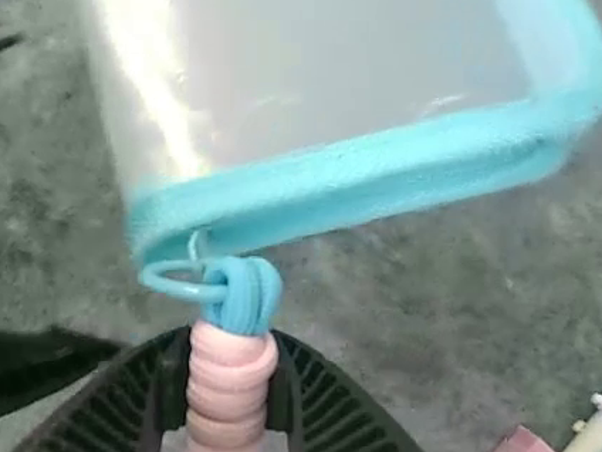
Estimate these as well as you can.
(1) Distance from camera: which is greater, the spot at pixel x=511, y=367 or the spot at pixel x=381, y=418?
Solution: The spot at pixel x=511, y=367
(2) Depth estimate for the spot at pixel x=376, y=397, please.
Solution: 24.0 cm
(3) distance camera the spot at pixel x=291, y=73
Solution: 21.7 cm
(4) Is the spot at pixel x=300, y=104 less than 27 cm out from the lens? Yes or no?
Solution: Yes
(5) From where this photo was taken, how far away is the spot at pixel x=511, y=293?
Solution: 24.7 cm
